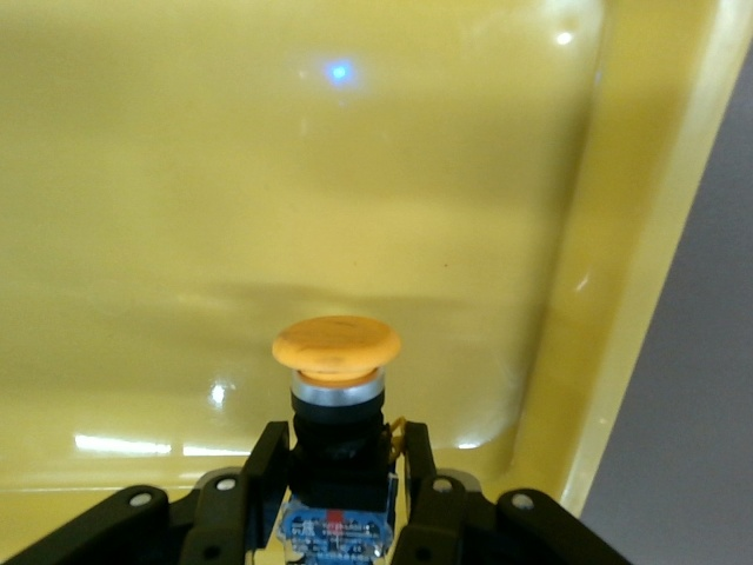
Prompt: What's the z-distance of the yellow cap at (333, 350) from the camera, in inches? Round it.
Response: 5

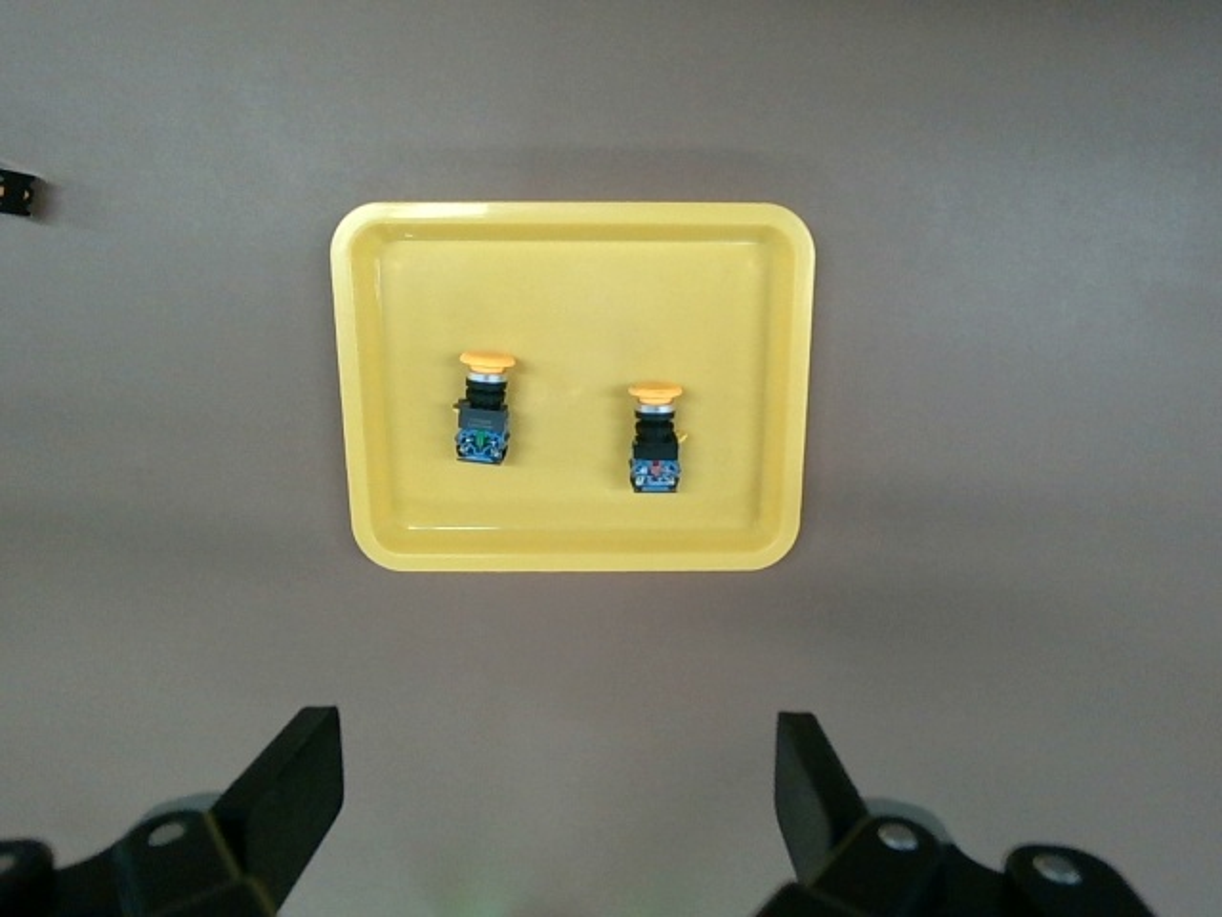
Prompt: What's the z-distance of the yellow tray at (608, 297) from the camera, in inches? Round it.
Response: 21

